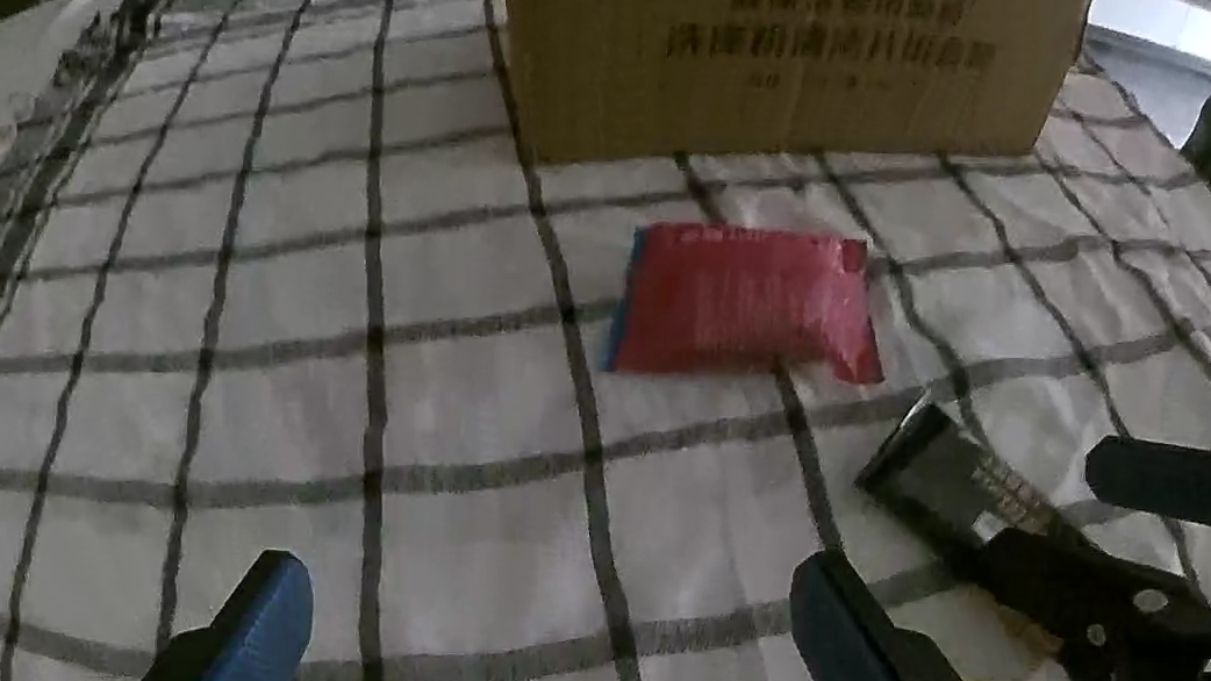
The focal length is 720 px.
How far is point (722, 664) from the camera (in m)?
0.153
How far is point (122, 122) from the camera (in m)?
0.330
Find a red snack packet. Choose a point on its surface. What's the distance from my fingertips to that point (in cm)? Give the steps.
Where the fingertips would meet: at (549, 555), depth ≈ 13.1 cm
Red snack packet: at (710, 295), depth ≈ 19.9 cm
Forward = object depth − fingertip depth = 19.9 − 13.1 = 6.8 cm
Right of the fingertips ≈ 4.6 cm
Down from the fingertips ≈ -5.6 cm
Total distance = √(forward² + right² + down²) = √(6.8² + 4.6² + (-5.6)²) = 9.9 cm
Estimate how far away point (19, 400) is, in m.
0.215
